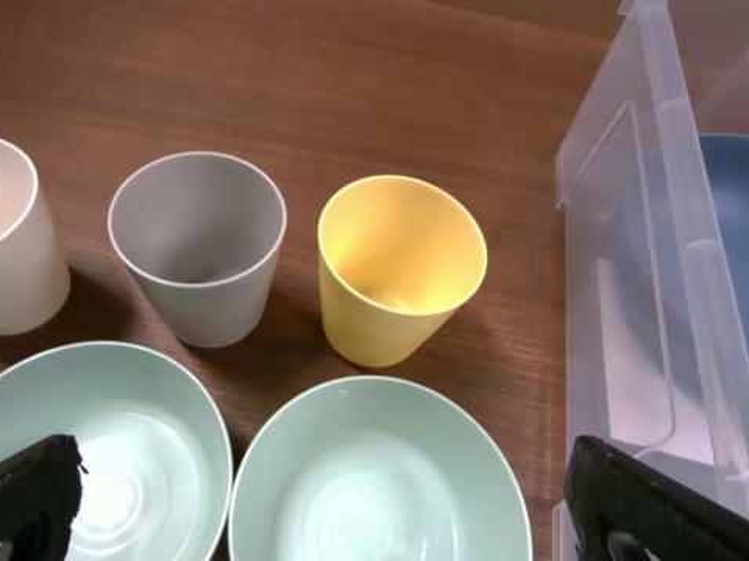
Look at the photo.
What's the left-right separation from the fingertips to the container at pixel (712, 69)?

Right: 25.2 cm.

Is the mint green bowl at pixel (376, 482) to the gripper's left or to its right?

Right.

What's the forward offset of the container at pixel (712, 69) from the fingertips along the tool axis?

28.6 cm.

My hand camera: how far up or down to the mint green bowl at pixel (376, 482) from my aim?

Down: 12.6 cm.

